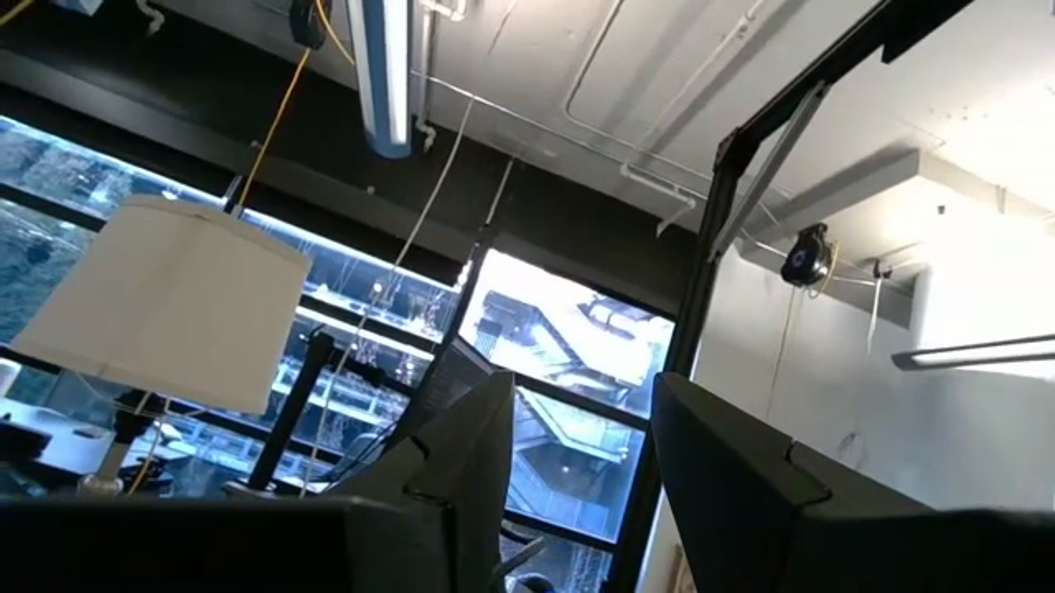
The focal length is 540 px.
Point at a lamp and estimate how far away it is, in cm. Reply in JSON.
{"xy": [162, 320], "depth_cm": 54.5}
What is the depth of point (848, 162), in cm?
297.0
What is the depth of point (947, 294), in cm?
329.2
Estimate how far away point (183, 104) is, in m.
3.331
